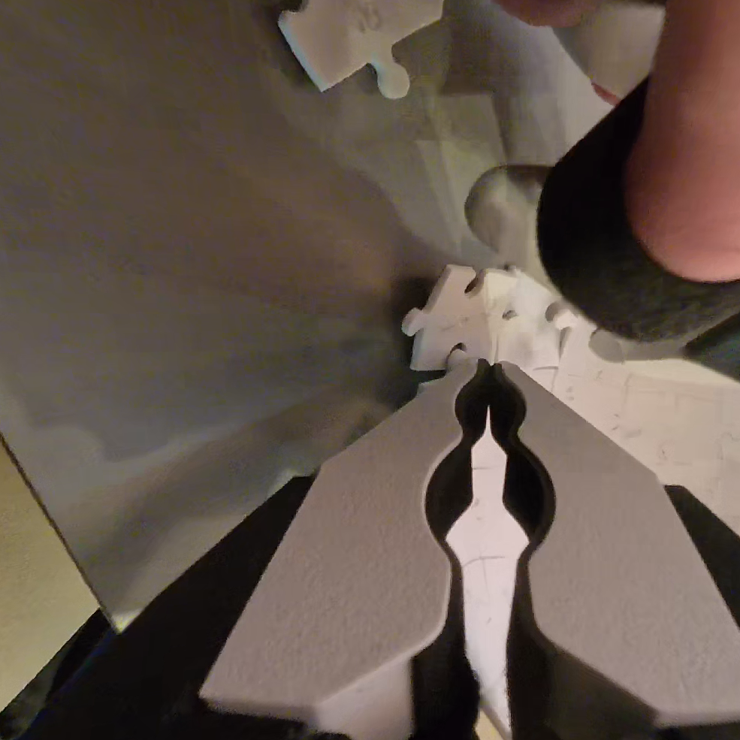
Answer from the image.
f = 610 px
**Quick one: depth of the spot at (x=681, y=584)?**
6.9 cm

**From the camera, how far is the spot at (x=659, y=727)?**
5.4 cm

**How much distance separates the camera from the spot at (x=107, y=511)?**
11.0 cm

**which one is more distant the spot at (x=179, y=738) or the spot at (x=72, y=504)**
the spot at (x=72, y=504)

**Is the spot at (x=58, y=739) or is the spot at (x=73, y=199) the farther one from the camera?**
the spot at (x=73, y=199)

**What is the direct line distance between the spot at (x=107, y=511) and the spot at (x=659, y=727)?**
9.2 cm

